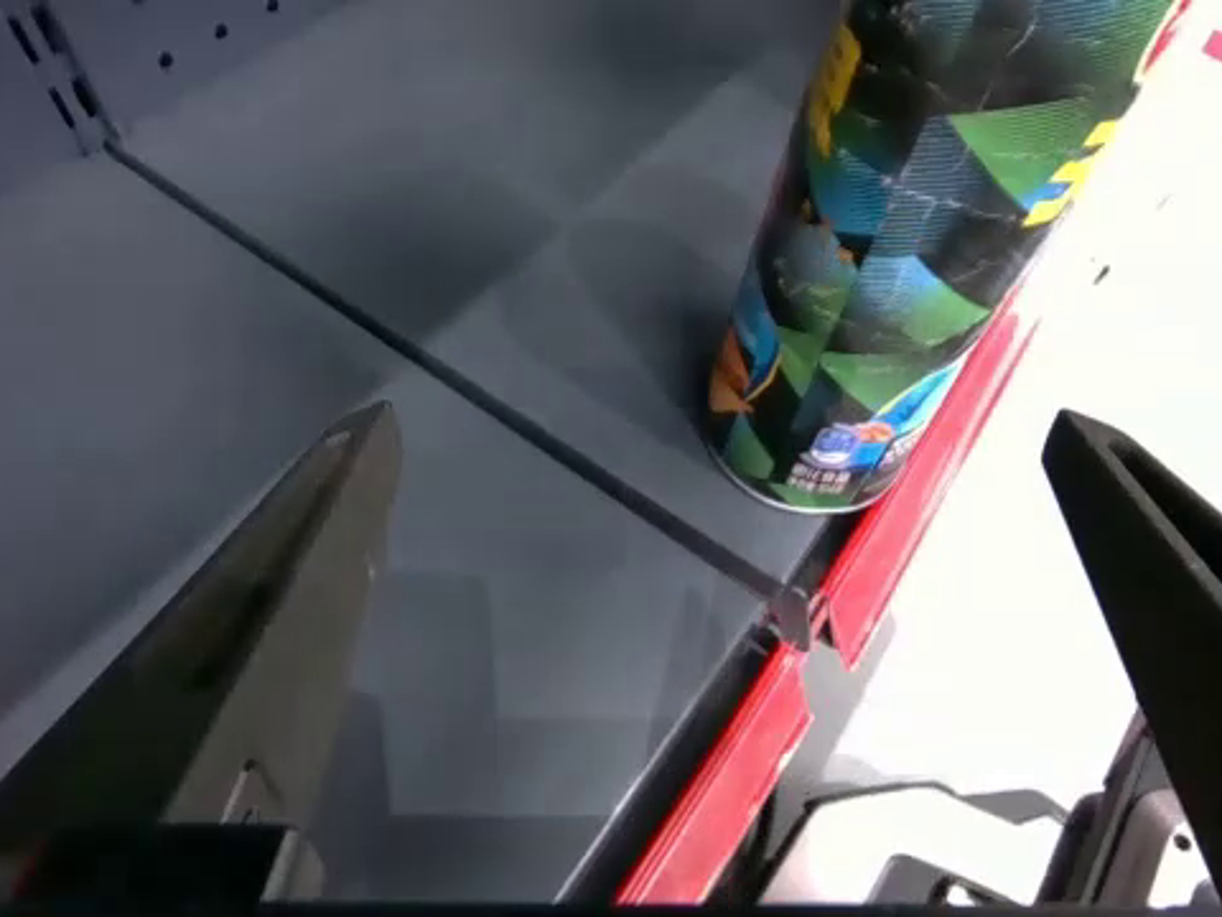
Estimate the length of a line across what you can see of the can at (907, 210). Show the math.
Physical size ≈ 5.6 cm
Endpoints: (790, 141), (1019, 277)
Size in pixels = √((1019 - 790)² + (277 - 141)²) = 266 px
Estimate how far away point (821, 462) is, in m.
0.228
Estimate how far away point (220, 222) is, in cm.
29.0
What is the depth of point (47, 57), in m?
0.273
